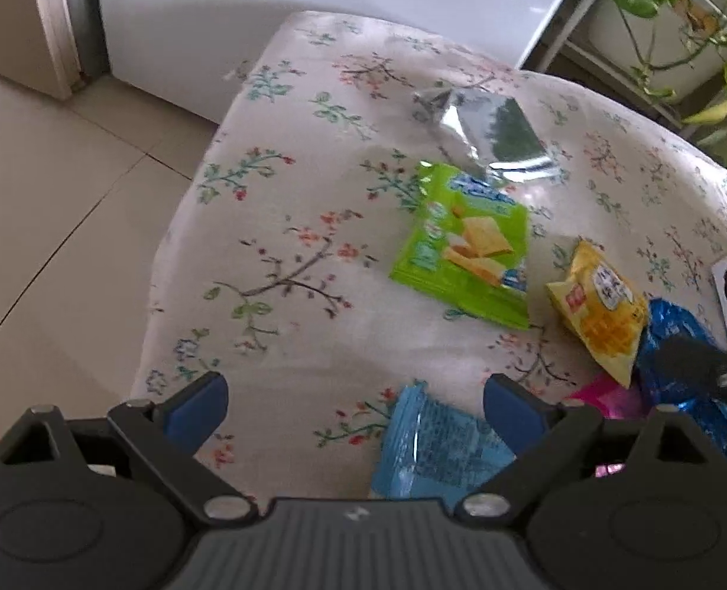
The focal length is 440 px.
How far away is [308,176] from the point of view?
0.222 metres

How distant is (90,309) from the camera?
44.0cm

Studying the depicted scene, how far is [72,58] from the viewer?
48.1cm

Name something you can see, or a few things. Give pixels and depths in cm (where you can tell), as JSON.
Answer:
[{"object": "light blue packet", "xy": [433, 444]}, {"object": "green packet", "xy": [462, 248], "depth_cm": 20.7}]

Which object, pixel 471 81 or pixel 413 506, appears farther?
pixel 471 81

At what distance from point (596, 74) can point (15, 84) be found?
3.142 ft

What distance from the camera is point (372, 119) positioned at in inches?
10.06

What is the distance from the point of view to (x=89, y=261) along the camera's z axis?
1.513 feet

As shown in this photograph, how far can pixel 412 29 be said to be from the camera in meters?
0.321

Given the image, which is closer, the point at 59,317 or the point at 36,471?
the point at 36,471

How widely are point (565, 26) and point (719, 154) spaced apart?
271 millimetres

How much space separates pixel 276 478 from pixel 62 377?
38.6 centimetres

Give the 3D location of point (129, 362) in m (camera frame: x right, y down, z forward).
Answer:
(-0.256, 0.076, 0.432)

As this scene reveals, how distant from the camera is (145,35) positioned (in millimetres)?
442

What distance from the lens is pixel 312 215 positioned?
0.211 metres

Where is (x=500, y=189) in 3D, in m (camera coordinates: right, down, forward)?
(0.083, -0.064, 0.253)

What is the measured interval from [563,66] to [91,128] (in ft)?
2.343

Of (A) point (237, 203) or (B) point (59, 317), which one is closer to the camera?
(A) point (237, 203)
